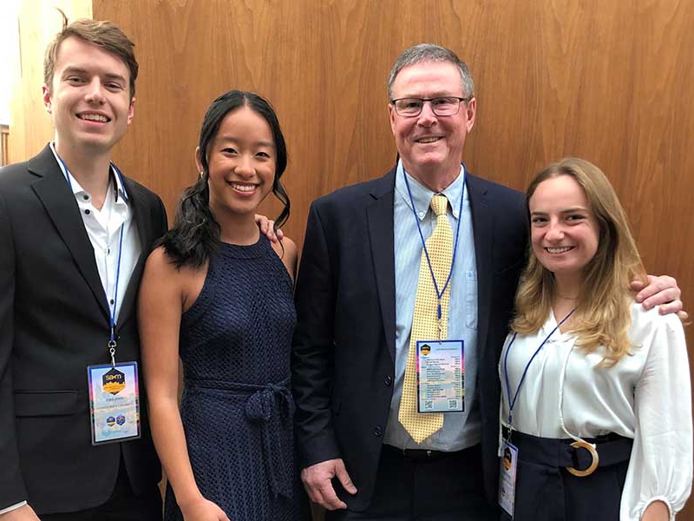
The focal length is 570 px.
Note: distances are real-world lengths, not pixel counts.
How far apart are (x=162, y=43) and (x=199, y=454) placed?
1456 mm

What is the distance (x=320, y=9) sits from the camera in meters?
2.15

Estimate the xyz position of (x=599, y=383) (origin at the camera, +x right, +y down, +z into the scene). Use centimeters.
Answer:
(70, 34, 157)

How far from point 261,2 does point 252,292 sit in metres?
1.18

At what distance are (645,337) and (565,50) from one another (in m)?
1.22

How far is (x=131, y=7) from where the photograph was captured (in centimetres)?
202

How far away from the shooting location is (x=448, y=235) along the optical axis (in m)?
1.81

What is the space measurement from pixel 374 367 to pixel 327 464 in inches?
13.2

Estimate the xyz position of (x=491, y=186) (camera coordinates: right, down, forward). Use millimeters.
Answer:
(487, -250, 1917)

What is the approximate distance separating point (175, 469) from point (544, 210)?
1.25 m

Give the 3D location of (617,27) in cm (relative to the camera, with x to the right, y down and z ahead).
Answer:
(104, -90, 220)

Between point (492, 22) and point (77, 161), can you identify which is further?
point (492, 22)

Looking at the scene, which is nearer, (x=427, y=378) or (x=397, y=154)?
(x=427, y=378)

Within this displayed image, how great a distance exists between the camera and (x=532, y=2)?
2191 millimetres

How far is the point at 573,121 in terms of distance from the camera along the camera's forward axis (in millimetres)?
2253

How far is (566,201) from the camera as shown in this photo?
164cm

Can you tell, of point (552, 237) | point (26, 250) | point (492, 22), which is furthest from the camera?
point (492, 22)

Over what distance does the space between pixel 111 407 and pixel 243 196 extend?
664 mm

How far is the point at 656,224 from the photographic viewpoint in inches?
90.9

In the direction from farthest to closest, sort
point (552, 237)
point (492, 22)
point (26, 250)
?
point (492, 22), point (552, 237), point (26, 250)

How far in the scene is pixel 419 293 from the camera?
5.79 ft

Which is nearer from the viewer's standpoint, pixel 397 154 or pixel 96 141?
pixel 96 141

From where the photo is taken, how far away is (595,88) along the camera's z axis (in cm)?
223
